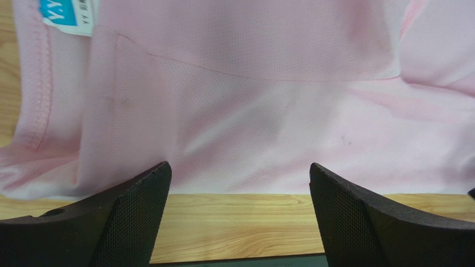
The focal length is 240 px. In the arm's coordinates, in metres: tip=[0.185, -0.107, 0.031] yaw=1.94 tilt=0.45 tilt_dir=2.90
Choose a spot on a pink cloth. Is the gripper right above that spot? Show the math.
Pink cloth: at (281, 112)
Spot straight below the gripper: (230, 144)
Gap right in the image ~ 0.037 m
Gap up in the image ~ 0.021 m
Image right, in the arm's axes = (cos(yaw), sin(yaw)) = (cos(1.94), sin(1.94)) = (-0.361, 0.933)
Image up, in the arm's axes = (-sin(yaw), cos(yaw)) = (-0.933, -0.361)
Move = gap right * image right + gap up * image up = 0.037 * (-0.361, 0.933) + 0.021 * (-0.933, -0.361) = (-0.033, 0.027) m
Target = tip + move = (0.185, -0.107) + (-0.033, 0.027) = (0.152, -0.080) m
Distance to move = sqrt((-0.033)**2 + 0.027**2) = 0.043 m
Lined up (within 0.02 m)? 0.043 >= 0.02, so no
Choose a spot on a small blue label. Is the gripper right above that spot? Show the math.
Small blue label: at (63, 13)
Spot straight below the gripper: (230, 144)
Gap right in the image ~ -0.079 m
Gap up in the image ~ 0.085 m
Image right, in the arm's axes = (cos(yaw), sin(yaw)) = (cos(1.94), sin(1.94)) = (-0.361, 0.933)
Image up, in the arm's axes = (-sin(yaw), cos(yaw)) = (-0.933, -0.361)
Move = gap right * image right + gap up * image up = -0.079 * (-0.361, 0.933) + 0.085 * (-0.933, -0.361) = (-0.051, -0.104) m
Target = tip + move = (0.185, -0.107) + (-0.051, -0.104) = (0.134, -0.211) m
Distance to move = sqrt((-0.051)**2 + (-0.104)**2) = 0.116 m
Lined up (within 0.02 m)? 0.116 >= 0.02, so no
